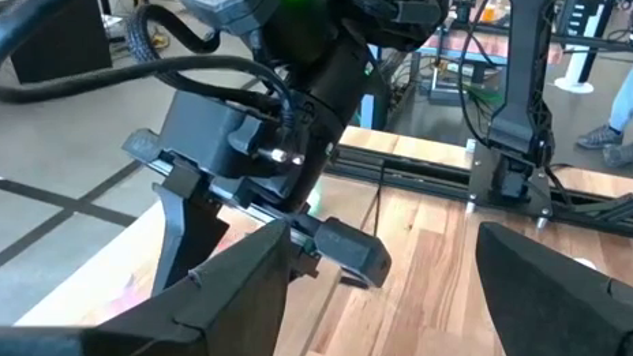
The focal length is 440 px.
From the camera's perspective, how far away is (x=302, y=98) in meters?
0.251

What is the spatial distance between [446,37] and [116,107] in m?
2.251

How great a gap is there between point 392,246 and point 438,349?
16.8cm

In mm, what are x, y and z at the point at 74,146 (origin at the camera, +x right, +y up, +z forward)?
(-1330, 175, 2534)

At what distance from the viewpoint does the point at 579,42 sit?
4.754 ft

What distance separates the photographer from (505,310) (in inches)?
3.52

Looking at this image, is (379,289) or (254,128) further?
(379,289)

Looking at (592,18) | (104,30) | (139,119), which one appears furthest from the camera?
(104,30)

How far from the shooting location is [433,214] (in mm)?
667

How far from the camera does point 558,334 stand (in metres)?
0.071

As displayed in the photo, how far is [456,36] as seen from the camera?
158.1cm

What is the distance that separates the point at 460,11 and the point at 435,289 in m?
1.334

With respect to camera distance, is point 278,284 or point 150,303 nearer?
point 150,303

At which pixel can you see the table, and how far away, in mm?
(431, 285), 546 mm

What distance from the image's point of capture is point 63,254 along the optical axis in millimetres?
1815

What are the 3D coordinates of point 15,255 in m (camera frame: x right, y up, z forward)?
(-1.163, -0.301, 1.808)

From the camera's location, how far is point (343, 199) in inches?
17.64

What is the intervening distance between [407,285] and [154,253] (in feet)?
1.001
